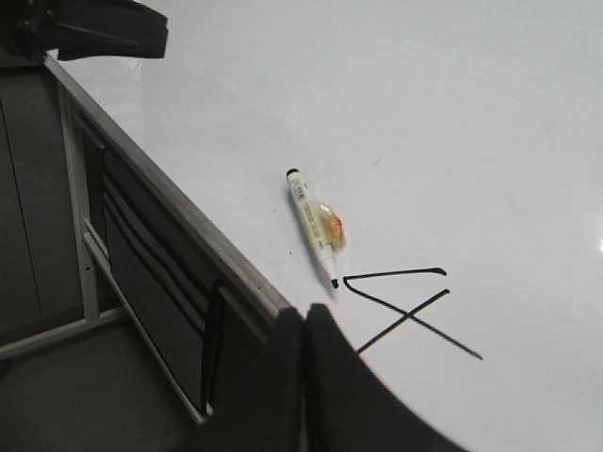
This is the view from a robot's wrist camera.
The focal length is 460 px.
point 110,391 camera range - 1264 millimetres
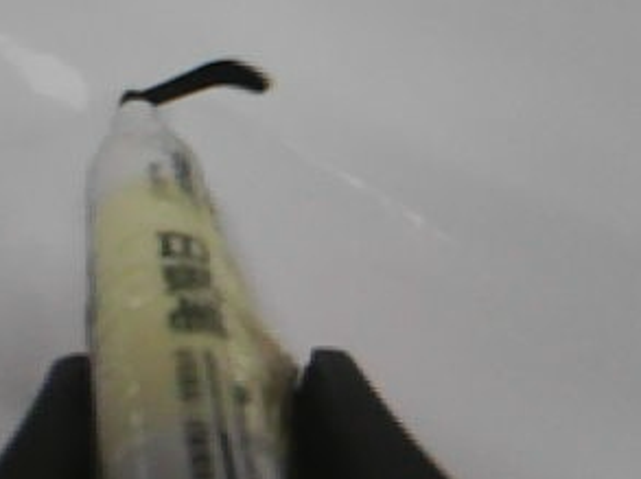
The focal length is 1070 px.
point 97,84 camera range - 165 millimetres
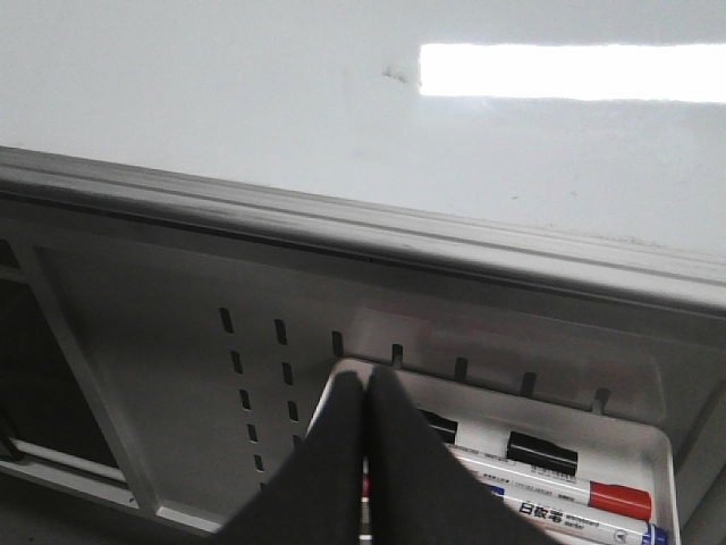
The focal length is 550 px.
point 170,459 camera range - 527 millimetres
